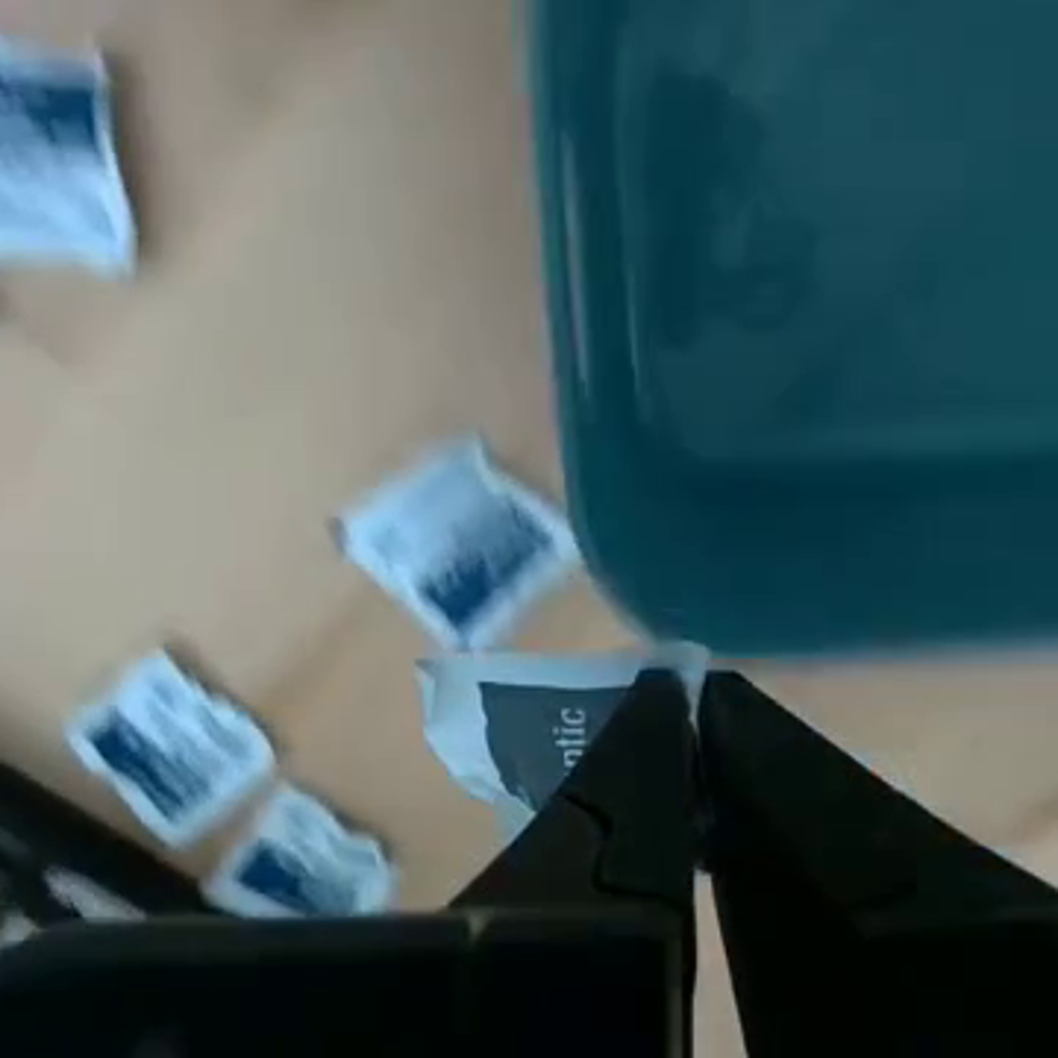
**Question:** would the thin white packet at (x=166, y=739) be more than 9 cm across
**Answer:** no

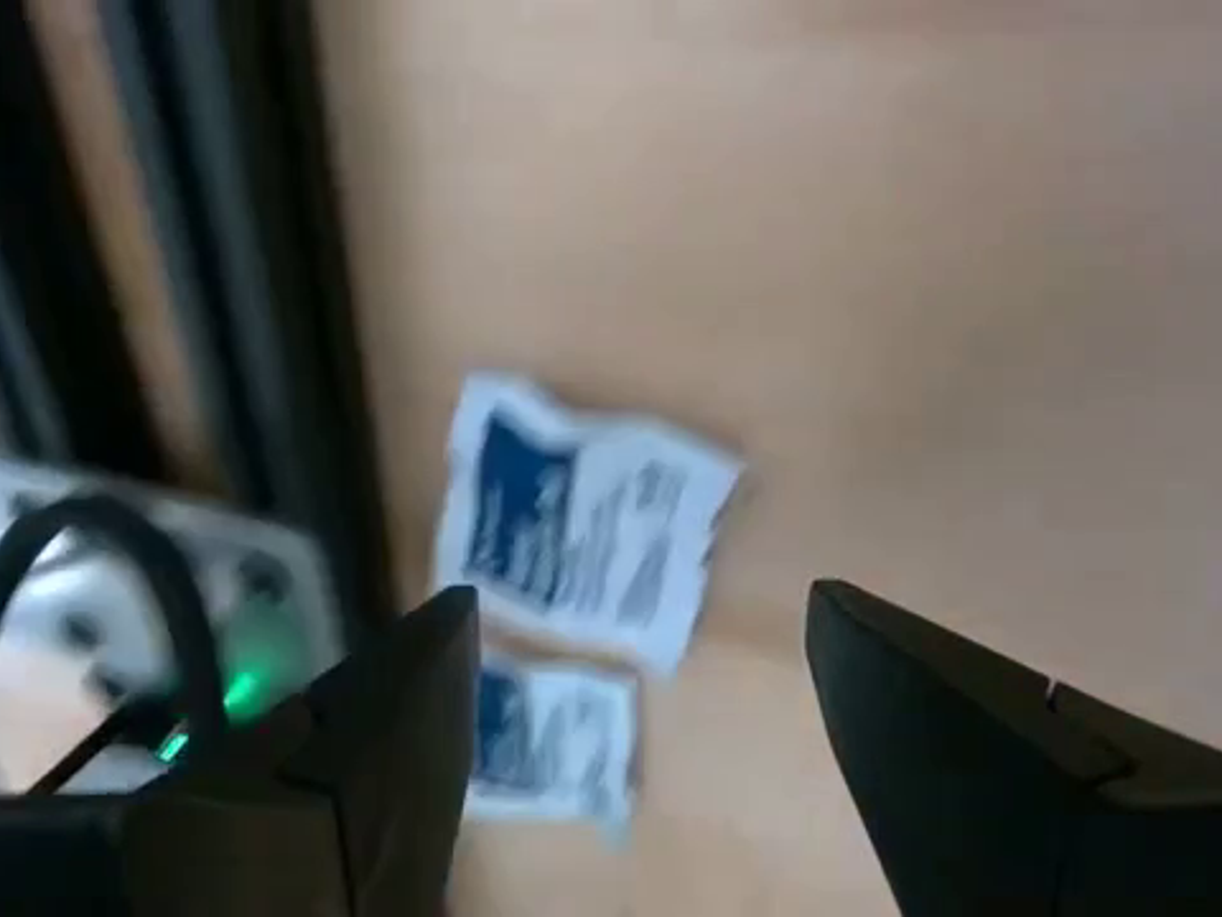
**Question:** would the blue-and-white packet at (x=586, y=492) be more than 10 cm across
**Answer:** no

